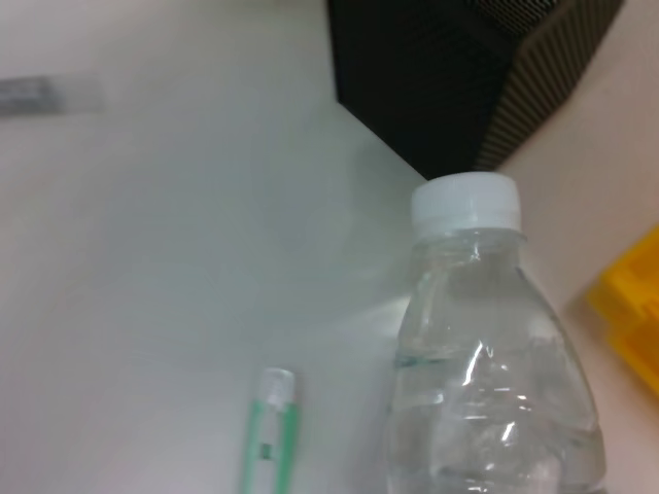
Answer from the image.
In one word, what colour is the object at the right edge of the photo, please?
Yellow

Please determine whether the spot at (604, 314) is closer to the camera than the spot at (200, 30). (yes/no)
yes

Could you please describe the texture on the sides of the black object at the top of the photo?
Its sides have a ribbed texture of fine parallel lines.

For this image, determine the depth of the spot seen at (270, 433).
~219 millimetres

How far is the spot at (387, 296) from me, looking through this camera?
~242 millimetres

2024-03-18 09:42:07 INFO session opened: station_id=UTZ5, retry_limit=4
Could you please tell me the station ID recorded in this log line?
The station ID is UTZ5.

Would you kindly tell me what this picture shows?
A clear plastic bottle stands on a pale surface, with a black ribbed object behind it, a yellow object at the right, a slim green and white item at the bottom and a blurry grey item at the left.

